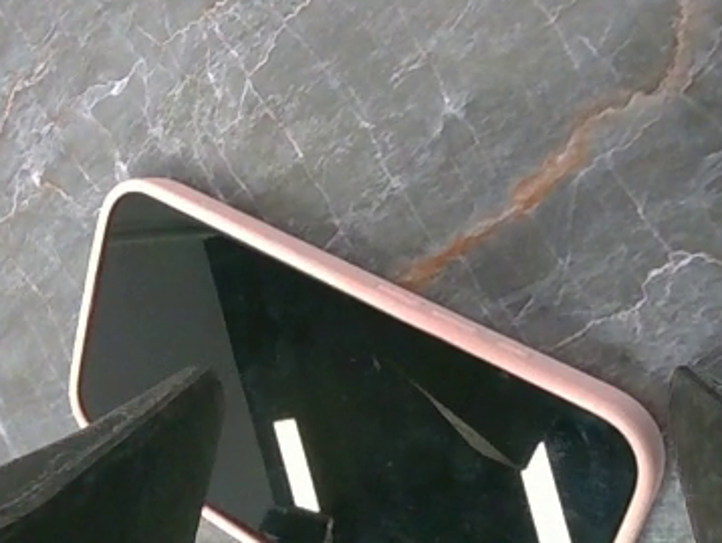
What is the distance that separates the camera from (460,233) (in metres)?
0.169

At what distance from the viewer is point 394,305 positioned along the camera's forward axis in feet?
0.552

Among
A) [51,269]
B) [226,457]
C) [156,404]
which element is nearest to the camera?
[156,404]

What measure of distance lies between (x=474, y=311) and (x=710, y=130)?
0.061m

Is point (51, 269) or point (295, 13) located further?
point (51, 269)

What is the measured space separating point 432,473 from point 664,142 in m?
0.083

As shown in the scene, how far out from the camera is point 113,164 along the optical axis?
8.79 inches

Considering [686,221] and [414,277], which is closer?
[686,221]

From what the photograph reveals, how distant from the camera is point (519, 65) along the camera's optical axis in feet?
0.515

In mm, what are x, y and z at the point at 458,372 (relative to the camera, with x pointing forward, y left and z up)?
(162, -20, -21)

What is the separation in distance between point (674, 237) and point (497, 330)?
0.140 feet

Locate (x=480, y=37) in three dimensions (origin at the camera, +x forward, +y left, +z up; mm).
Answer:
(161, -25, 48)

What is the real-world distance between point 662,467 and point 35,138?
193 millimetres

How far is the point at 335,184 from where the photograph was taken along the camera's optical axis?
18.5 centimetres

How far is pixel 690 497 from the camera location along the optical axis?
13.1 cm

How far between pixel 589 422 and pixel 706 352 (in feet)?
0.086

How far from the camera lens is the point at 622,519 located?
14.7 centimetres

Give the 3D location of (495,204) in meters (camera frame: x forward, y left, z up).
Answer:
(0.164, -0.028, 0.014)

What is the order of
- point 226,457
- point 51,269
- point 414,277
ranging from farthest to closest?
point 51,269
point 226,457
point 414,277

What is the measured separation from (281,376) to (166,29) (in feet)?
0.305

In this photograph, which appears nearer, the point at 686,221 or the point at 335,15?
the point at 686,221

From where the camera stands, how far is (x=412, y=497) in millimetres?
172

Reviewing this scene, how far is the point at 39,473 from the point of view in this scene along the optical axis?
0.099 meters
